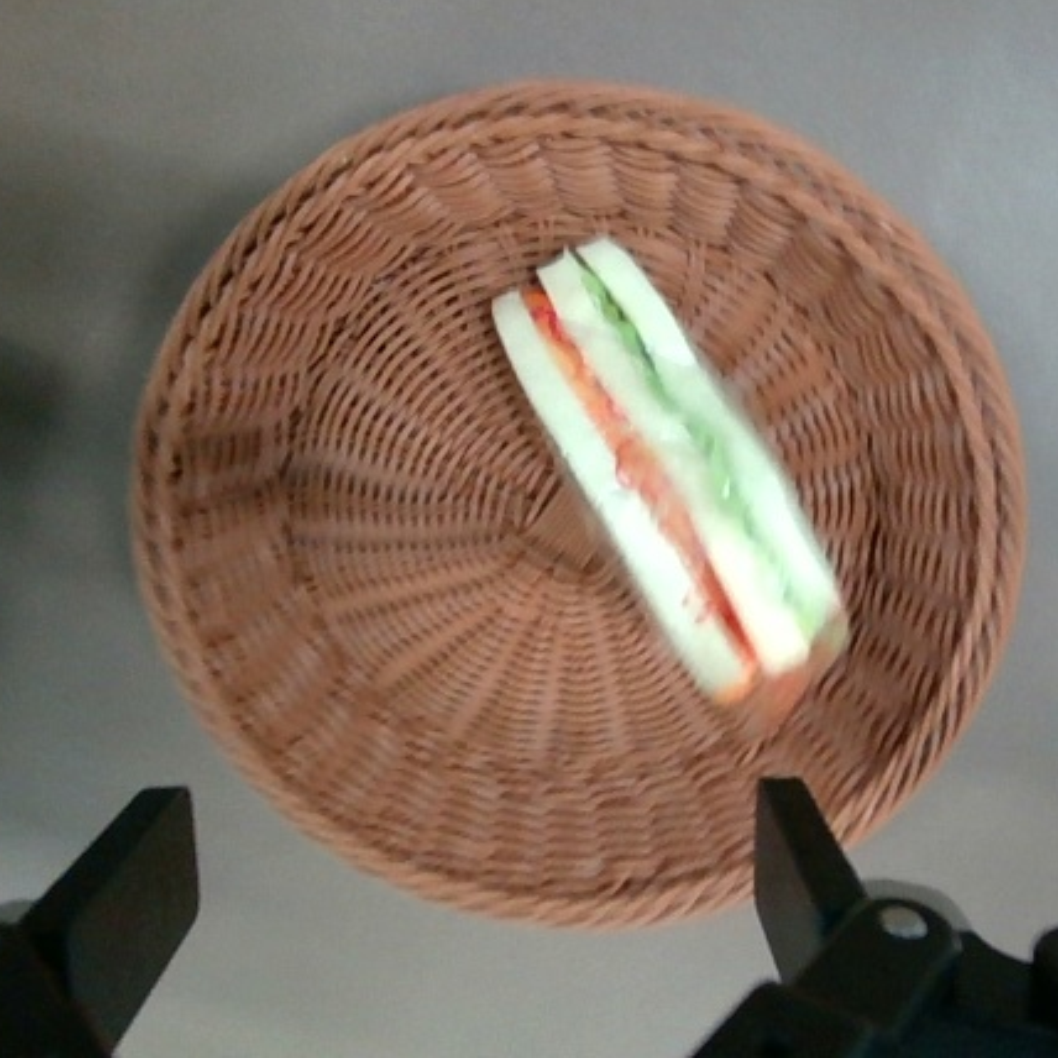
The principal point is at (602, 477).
Query: What is the position of the sandwich in centimetres, measured from the camera along the axes x right, y down, z forward?
Result: 2.2, 0.3, 25.8
